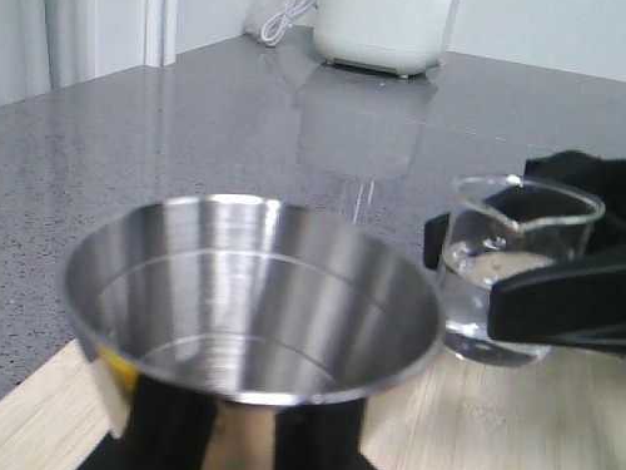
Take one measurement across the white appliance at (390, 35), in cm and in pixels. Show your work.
Physical span ~ 20.4 cm
Edges: (313, 35), (450, 35)
Apparent span = 450 - 313 = 137 px
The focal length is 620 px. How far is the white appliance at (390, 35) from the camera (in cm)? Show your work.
Distance from the camera = focal length * physical span / apparent span = 620 * 20.4 / 137 = 92.3 cm
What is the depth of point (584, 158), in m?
0.250
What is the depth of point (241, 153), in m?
0.603
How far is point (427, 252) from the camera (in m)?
0.258
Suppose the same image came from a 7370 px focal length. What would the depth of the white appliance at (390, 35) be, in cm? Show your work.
Distance from the camera = focal length * physical span / apparent span = 7370 * 20.4 / 137 = 1097.4 cm
